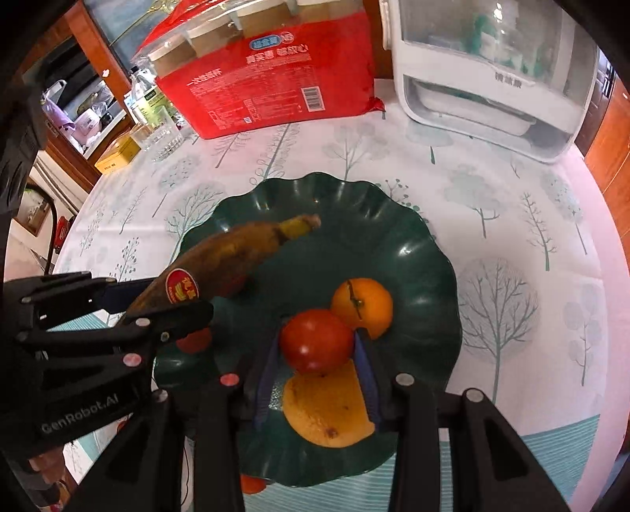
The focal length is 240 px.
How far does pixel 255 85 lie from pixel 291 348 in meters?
0.298

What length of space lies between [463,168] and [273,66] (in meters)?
0.241

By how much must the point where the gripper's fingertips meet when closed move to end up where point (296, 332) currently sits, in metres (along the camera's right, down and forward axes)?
(-0.010, -0.007, -0.019)

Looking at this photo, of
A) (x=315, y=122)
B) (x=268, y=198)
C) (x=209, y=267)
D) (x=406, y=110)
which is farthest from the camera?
(x=315, y=122)

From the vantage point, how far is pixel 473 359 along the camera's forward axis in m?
0.138

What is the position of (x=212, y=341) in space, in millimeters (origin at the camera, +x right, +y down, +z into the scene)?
(-83, 57, 175)

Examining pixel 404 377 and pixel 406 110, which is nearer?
pixel 404 377

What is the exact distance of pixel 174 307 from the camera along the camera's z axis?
105 millimetres

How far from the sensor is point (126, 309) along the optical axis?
112 millimetres

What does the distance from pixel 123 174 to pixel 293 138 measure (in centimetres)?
42.8

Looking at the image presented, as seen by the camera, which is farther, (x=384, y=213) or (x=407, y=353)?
(x=384, y=213)

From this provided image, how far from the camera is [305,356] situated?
10.7cm

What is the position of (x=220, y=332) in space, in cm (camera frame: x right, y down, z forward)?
(-7.7, 5.0, 17.9)

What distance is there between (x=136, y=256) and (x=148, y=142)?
0.245 metres

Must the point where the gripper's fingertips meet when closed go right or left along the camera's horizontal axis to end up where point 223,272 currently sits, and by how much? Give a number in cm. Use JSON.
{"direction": "left", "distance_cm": 5.4}

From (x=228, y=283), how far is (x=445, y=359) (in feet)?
0.456

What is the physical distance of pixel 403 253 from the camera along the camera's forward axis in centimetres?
16.3

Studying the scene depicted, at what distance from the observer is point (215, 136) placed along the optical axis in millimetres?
318

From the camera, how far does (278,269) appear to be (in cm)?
19.0

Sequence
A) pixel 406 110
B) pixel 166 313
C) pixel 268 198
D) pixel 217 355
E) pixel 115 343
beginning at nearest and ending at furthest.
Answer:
pixel 115 343 < pixel 166 313 < pixel 217 355 < pixel 268 198 < pixel 406 110

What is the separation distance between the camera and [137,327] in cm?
7.8

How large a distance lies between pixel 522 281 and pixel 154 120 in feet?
2.207

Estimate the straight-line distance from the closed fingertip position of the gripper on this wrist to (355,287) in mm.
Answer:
36

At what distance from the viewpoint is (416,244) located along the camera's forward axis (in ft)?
0.522

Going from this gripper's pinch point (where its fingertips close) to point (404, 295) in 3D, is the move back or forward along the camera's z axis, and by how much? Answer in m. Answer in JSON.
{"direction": "forward", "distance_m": 0.026}

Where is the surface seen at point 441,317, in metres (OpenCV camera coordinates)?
(0.079, 0.030, 0.135)

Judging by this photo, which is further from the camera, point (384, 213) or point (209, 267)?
point (384, 213)
